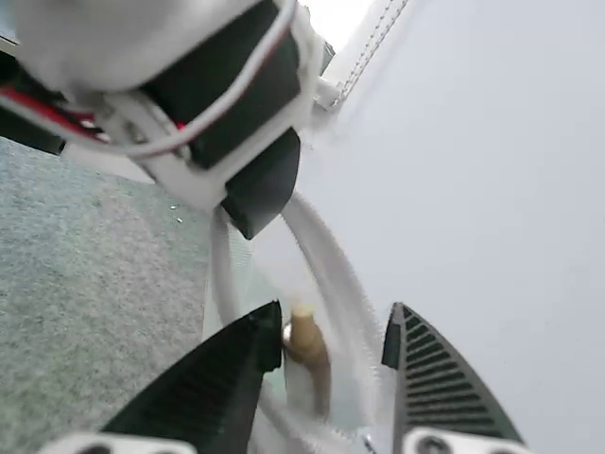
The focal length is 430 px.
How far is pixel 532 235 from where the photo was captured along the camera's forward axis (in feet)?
1.330

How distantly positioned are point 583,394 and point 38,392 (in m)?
0.402

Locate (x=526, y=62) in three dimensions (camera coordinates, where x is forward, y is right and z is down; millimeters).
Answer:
(445, 223, -171)

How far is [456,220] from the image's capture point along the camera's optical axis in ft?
1.463

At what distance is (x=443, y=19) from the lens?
1.667ft

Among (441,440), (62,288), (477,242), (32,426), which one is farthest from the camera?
(477,242)

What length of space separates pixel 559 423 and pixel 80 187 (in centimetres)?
52.9

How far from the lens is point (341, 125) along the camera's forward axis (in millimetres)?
551

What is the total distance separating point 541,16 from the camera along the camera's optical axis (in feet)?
1.469

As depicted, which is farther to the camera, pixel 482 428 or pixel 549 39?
pixel 549 39

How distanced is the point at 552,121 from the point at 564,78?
0.046 meters

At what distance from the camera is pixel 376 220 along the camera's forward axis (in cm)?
49.4

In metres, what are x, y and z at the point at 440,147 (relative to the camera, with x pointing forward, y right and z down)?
(0.473, 0.143, -0.089)

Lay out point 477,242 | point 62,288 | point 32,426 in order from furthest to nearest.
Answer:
1. point 477,242
2. point 62,288
3. point 32,426

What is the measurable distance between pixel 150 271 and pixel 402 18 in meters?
0.428

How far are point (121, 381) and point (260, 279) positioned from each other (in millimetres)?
285

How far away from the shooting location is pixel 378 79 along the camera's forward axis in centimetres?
53.6

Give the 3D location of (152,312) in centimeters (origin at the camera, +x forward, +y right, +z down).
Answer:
(36.5, -13.6, 7.3)

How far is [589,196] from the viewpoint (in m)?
0.388

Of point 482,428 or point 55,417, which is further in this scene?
point 55,417

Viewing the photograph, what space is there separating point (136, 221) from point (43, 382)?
0.880 ft

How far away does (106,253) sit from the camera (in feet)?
1.311
